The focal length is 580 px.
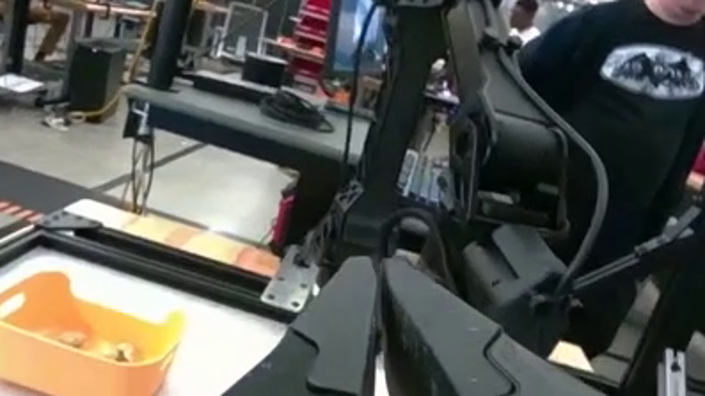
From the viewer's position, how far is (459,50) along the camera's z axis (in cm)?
47.1

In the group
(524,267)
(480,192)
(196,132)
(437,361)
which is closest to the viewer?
(437,361)

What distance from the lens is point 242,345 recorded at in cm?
60.3

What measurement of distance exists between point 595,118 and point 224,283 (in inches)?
40.36

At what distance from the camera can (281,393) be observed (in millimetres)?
59

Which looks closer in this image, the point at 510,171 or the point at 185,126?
the point at 510,171

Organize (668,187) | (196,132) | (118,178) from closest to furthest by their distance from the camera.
1. (196,132)
2. (668,187)
3. (118,178)

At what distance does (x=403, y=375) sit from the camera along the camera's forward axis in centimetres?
8.7

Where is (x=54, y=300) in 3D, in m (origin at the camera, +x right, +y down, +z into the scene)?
(-0.275, 0.095, 0.517)

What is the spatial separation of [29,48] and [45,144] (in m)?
1.702

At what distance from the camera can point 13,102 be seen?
394.6 cm

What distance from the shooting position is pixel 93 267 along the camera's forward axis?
658 mm

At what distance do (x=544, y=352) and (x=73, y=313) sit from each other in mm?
412

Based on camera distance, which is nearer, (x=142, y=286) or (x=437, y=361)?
(x=437, y=361)

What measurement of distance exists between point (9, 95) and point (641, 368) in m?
4.258

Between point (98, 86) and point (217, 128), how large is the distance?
355.7 centimetres

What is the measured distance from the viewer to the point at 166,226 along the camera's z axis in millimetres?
813

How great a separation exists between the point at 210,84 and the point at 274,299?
0.616 metres

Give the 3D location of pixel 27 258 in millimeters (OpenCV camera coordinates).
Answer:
(-371, 69, 639)

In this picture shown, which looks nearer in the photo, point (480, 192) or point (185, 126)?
point (480, 192)

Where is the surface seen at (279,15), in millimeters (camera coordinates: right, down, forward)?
(-713, -1779, 5519)

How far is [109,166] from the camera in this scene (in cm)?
341.2

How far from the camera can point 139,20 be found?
492.4 centimetres
